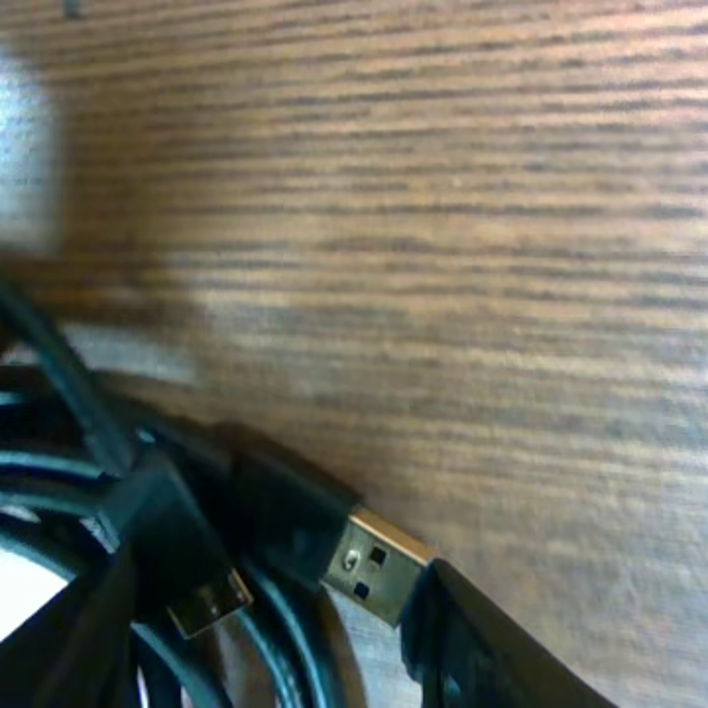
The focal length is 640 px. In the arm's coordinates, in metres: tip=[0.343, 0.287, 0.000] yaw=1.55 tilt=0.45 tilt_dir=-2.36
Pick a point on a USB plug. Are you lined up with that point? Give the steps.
USB plug: pixel (366, 561)
Going straight down, the gripper lands at: (286, 570)
Offset right in the picture ~ 0.012 m
Offset up in the picture ~ 0.003 m
Picture right, in the arm's axes = (cos(yaw), sin(yaw)) = (cos(1.55), sin(1.55)) = (0.021, 1.000)
Picture up, in the arm's axes = (-sin(yaw), cos(yaw)) = (-1.000, 0.021)
Move = offset right * picture right + offset up * picture up = 0.012 * (0.021, 1.000) + 0.003 * (-1.000, 0.021) = (-0.003, 0.012) m
Goal = tip + move = (0.343, 0.287) + (-0.003, 0.012) = (0.340, 0.299) m
Length of the move = sqrt((-0.003)**2 + 0.012**2) = 0.012 m
Lined up (within 0.02 m)? 0.012 < 0.02, so yes
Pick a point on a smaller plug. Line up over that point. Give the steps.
Smaller plug: pixel (211, 602)
Going straight down, the gripper lands at: (286, 570)
Offset right in the picture ~ -0.010 m
Offset up in the picture ~ -0.003 m
Picture right, in the arm's axes = (cos(yaw), sin(yaw)) = (cos(1.55), sin(1.55)) = (0.021, 1.000)
Picture up, in the arm's axes = (-sin(yaw), cos(yaw)) = (-1.000, 0.021)
Move = offset right * picture right + offset up * picture up = -0.010 * (0.021, 1.000) + (-0.003) * (-1.000, 0.021) = (0.003, -0.010) m
Goal = tip + move = (0.343, 0.287) + (0.003, -0.010) = (0.346, 0.277) m
Length of the move = sqrt(0.003**2 + (-0.010)**2) = 0.010 m
Lined up before moving (within 0.02 m)? 0.010 < 0.02, so yes
